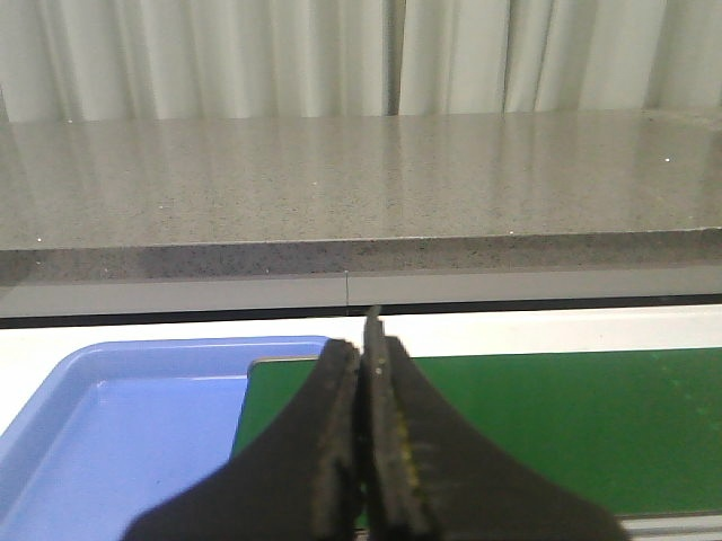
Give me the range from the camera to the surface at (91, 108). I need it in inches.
Depth: 43.5 inches.
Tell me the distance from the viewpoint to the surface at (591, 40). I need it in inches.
The camera is 45.6 inches from the surface at (591, 40).
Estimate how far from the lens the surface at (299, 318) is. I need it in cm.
It's 62.8 centimeters away.
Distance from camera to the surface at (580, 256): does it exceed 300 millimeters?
Yes.
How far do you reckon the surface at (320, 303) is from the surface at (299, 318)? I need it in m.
Roughly 0.030 meters in a straight line.
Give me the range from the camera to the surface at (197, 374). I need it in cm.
The camera is 52.3 centimeters from the surface at (197, 374).
